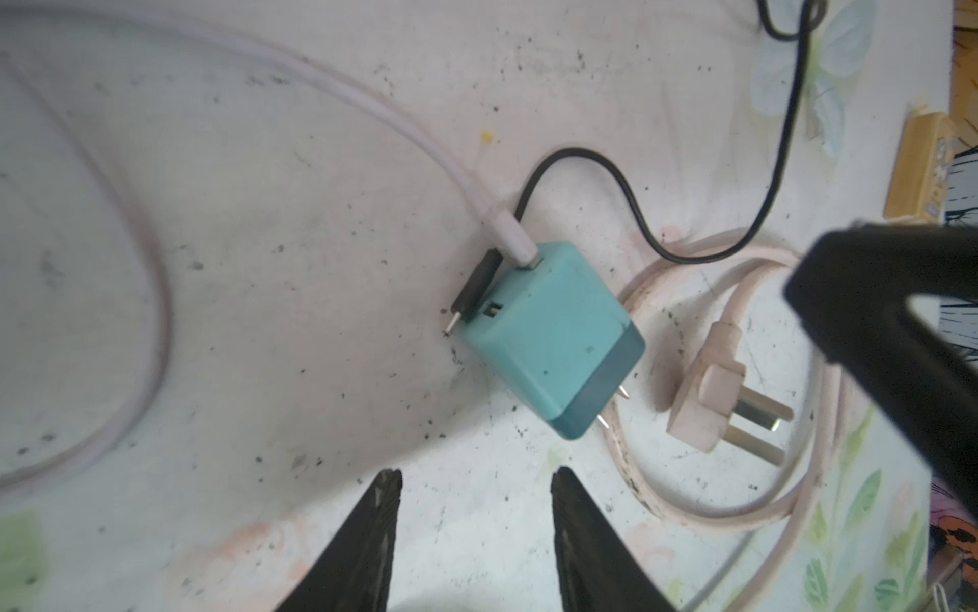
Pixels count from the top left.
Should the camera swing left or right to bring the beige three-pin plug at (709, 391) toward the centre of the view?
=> Right
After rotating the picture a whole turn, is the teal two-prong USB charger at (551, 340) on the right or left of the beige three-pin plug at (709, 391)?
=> Left
